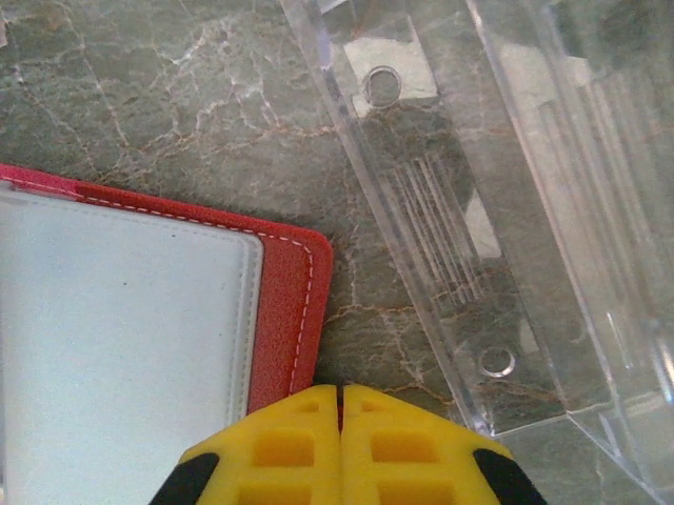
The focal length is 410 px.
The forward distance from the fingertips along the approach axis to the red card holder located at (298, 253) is 7 millimetres.
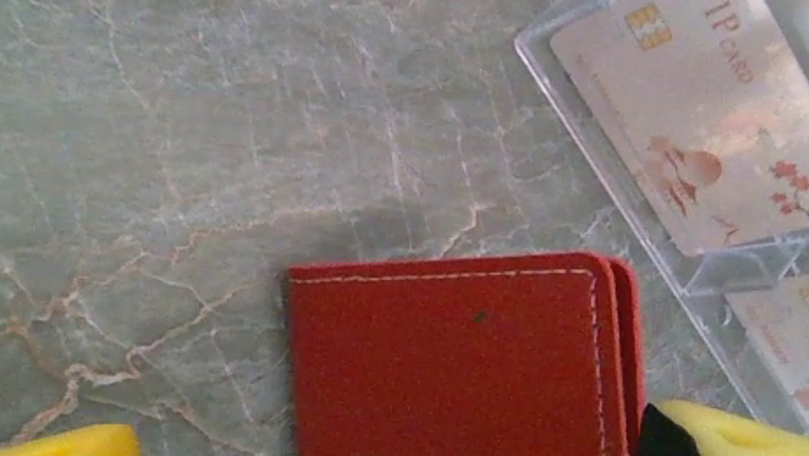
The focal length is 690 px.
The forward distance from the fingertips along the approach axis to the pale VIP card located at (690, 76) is 117 millimetres.
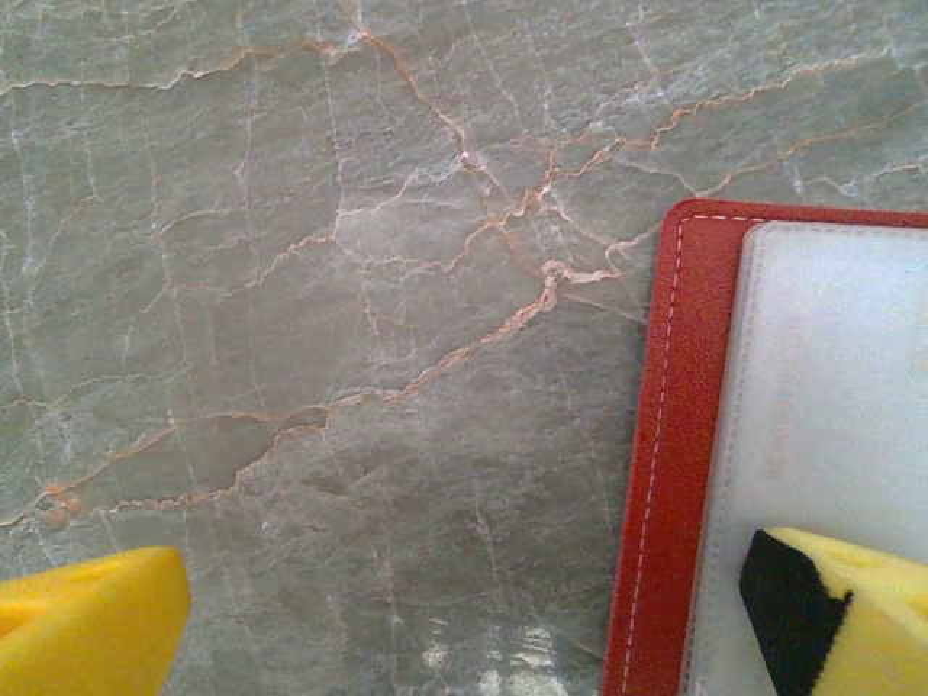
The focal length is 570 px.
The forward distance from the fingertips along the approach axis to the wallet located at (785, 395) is 15 millimetres.
